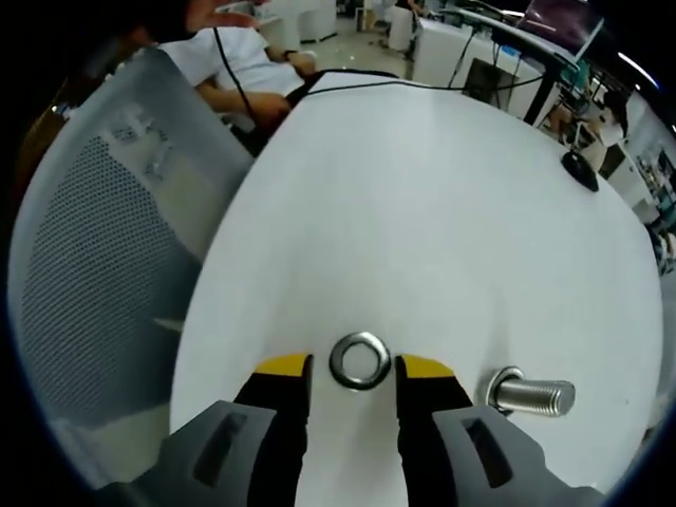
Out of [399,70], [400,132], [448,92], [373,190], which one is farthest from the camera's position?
[399,70]

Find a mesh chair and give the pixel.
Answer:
(106, 243)

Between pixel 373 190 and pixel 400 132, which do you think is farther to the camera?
pixel 400 132

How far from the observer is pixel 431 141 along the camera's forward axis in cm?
19.6

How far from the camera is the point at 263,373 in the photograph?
0.261 ft

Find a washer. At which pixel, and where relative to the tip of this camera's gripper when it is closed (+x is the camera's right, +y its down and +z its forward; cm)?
(335, 359), offset (-1.0, -0.4, -0.6)

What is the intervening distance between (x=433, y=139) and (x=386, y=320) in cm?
18.7

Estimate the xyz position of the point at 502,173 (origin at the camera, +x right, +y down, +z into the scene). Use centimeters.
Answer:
(16.5, -8.9, 18.1)

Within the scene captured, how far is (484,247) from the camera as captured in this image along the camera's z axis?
5.80 inches

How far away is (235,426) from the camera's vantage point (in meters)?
0.05

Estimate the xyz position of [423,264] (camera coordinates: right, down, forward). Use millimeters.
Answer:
(52, 4, 143)

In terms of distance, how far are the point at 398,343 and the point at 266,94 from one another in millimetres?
584

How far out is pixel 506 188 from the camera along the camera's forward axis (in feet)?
0.57

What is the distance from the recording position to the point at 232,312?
0.13 metres

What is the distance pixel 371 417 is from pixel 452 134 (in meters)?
0.27

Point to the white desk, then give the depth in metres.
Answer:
(423, 189), 0.169 metres

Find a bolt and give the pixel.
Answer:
(528, 395)

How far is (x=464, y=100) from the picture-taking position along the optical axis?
0.811 feet

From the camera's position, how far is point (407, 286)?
0.14 m

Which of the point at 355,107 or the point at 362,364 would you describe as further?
the point at 355,107

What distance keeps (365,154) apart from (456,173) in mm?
86
